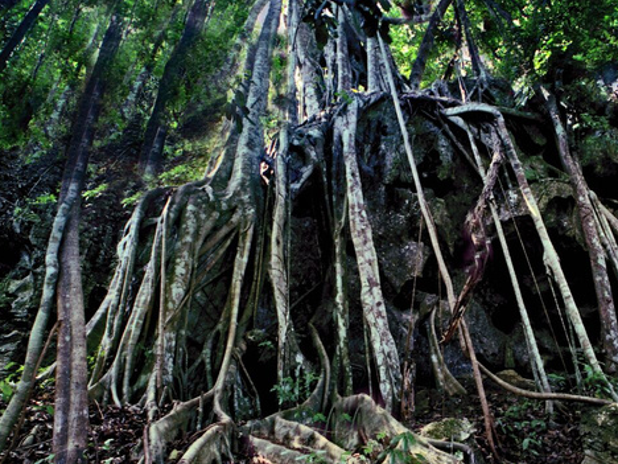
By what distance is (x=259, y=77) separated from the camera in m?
5.59

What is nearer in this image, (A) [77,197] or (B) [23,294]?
(A) [77,197]

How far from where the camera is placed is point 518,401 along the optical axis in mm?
3510

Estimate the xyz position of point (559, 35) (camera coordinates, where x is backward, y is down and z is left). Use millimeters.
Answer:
(-5757, -2819, -3584)

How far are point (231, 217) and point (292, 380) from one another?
1749mm

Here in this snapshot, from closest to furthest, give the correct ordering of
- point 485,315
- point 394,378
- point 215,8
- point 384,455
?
point 384,455, point 394,378, point 485,315, point 215,8

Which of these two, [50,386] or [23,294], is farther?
[23,294]

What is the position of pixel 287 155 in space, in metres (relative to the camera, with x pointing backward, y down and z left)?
(-4.91, -0.89, 0.25)

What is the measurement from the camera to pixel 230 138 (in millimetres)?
5182

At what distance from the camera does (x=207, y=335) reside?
391cm

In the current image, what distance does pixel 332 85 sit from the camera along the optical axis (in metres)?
6.48

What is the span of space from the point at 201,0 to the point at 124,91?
347 cm

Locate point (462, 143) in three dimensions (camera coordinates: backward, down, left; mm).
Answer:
(-5308, -1148, -1997)

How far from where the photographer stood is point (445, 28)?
7054mm

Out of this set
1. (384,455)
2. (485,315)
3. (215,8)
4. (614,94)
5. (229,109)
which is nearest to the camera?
(384,455)

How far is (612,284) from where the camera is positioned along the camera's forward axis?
433 cm

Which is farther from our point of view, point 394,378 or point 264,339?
point 264,339

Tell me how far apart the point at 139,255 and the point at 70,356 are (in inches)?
101

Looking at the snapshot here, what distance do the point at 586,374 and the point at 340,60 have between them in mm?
4904

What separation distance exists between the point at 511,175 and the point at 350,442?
3.71 metres

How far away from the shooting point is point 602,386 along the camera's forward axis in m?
3.09

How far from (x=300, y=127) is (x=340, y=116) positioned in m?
0.71

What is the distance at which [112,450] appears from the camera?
8.54 feet
